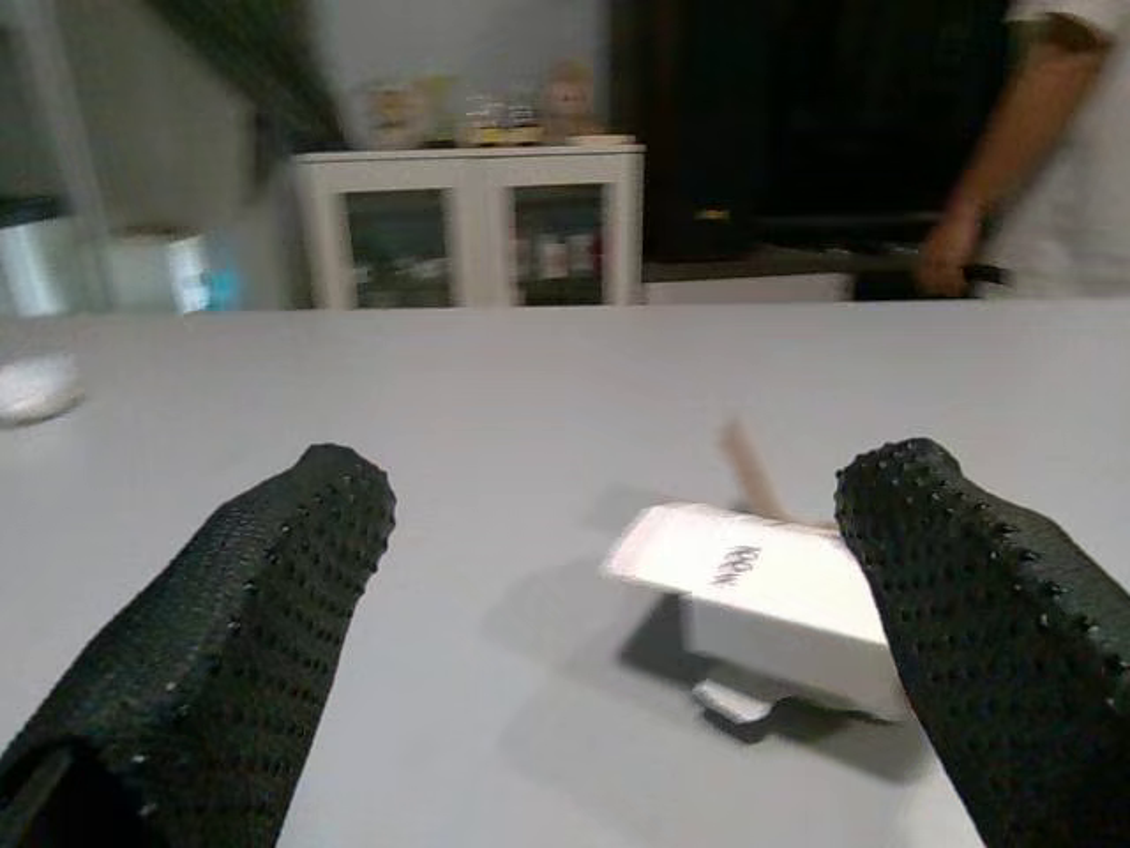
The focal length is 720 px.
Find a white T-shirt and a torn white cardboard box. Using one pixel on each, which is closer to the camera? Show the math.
White T-shirt: pixel (1062, 242), depth: about 100.2 cm
Torn white cardboard box: pixel (774, 592), depth: about 21.7 cm
Comparison: 21.7 < 100.2
Closer to the camera: torn white cardboard box
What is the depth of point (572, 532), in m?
0.342
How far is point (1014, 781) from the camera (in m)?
0.069
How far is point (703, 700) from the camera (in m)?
0.240
